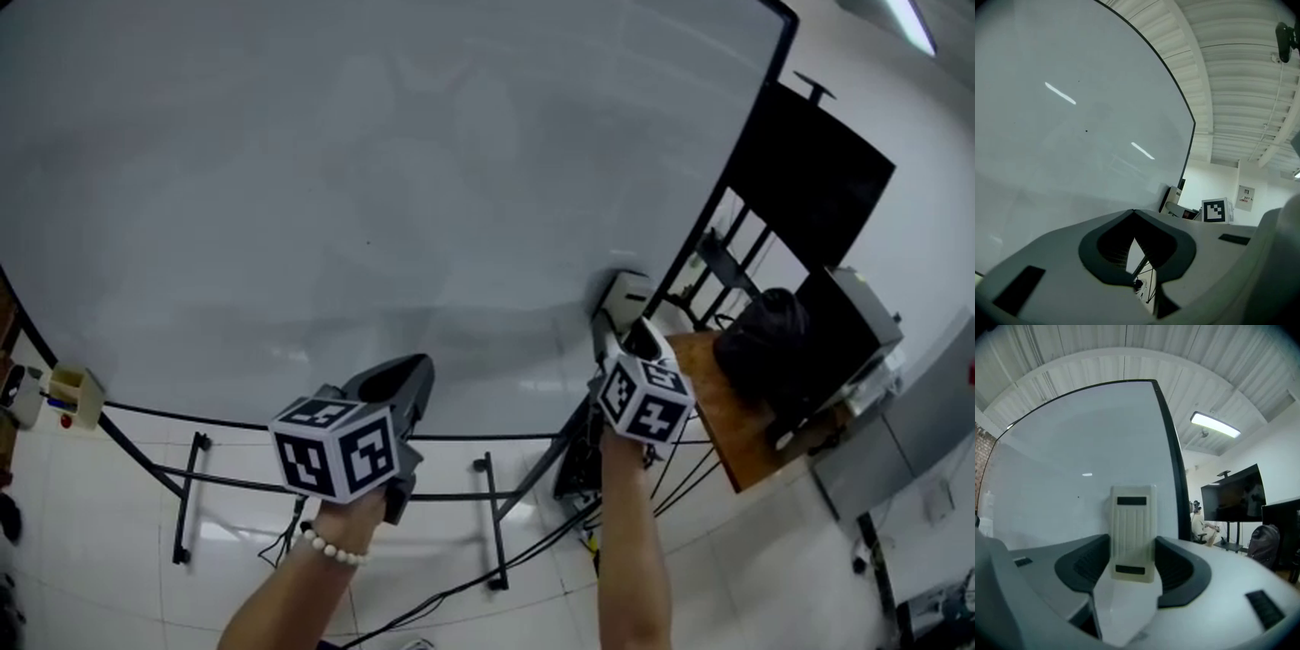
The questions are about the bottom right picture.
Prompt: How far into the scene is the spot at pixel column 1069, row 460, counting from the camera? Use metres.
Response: Roughly 0.159 metres from the viewpoint.

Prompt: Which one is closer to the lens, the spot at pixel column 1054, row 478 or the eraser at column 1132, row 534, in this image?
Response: The eraser at column 1132, row 534 is closest.

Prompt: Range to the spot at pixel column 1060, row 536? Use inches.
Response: About 5.0 inches from the camera.

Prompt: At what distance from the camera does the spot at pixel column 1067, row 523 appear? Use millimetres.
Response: That's 133 millimetres.

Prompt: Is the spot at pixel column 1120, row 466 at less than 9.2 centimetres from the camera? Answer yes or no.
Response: No

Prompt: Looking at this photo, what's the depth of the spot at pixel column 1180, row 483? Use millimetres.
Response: It's roughly 146 millimetres from the lens.

